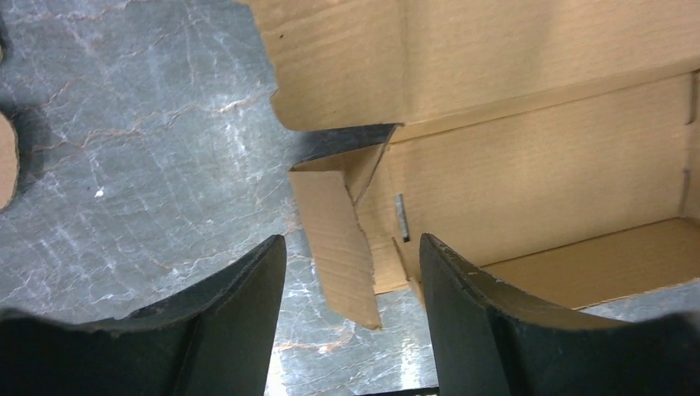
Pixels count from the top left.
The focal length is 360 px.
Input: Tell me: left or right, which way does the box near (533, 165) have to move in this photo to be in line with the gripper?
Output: left
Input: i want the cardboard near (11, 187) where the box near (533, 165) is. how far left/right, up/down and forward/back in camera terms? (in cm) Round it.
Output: 27 to the right, 1 up, 3 forward
